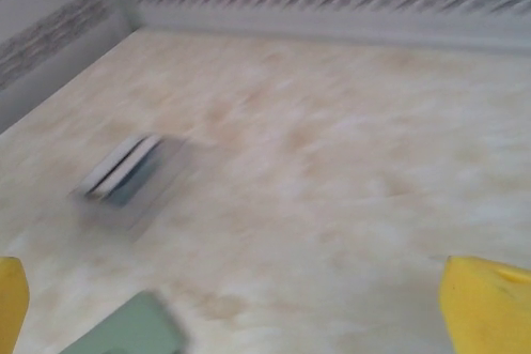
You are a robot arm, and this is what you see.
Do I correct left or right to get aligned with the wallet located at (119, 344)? Horizontally, the wallet located at (119, 344) is offset from the gripper to the left.
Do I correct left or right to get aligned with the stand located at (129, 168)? Horizontally, the stand located at (129, 168) is offset from the gripper to the left.
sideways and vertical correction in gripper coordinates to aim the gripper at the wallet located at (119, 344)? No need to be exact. To line the gripper up with the wallet located at (119, 344) in its own frame, it should move 0.09 m to the left and 0.24 m down.
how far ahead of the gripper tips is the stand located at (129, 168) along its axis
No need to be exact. The gripper's remaining advance to be level with the stand located at (129, 168) is 0.33 m.
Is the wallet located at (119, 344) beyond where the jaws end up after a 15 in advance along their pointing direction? no
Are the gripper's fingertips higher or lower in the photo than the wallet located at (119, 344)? The gripper's fingertips are higher in the photo.
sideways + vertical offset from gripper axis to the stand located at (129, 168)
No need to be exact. The sideways and vertical offset from the gripper's axis to the stand located at (129, 168) is 0.11 m to the left and 0.18 m down.
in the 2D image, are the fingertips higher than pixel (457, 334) Yes.
